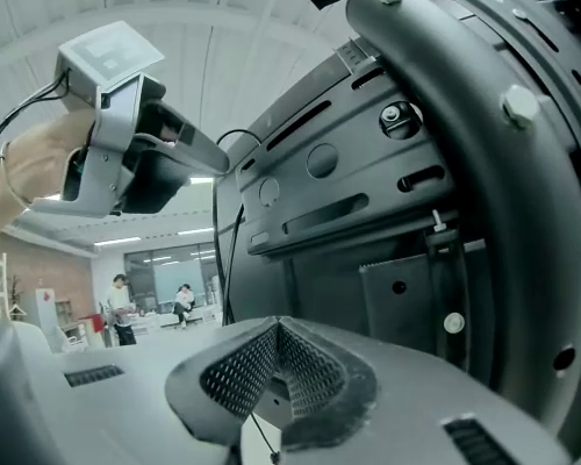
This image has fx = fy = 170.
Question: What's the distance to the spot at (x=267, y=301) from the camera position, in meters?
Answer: 0.302 meters, roughly.

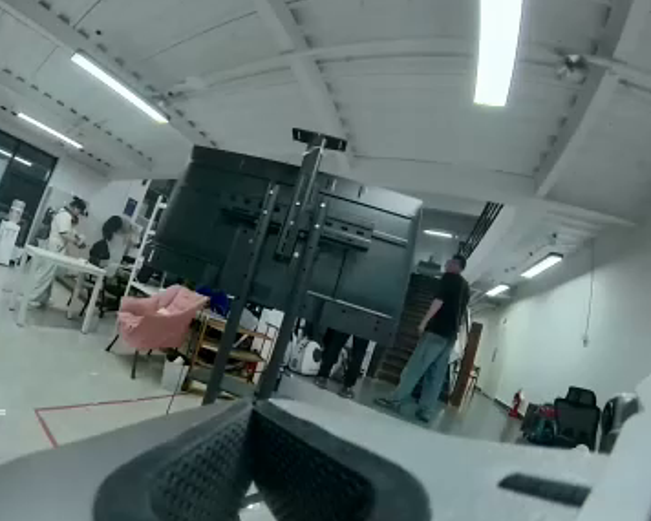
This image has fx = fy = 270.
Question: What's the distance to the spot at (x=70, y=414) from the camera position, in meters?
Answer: 1.032 meters, roughly.

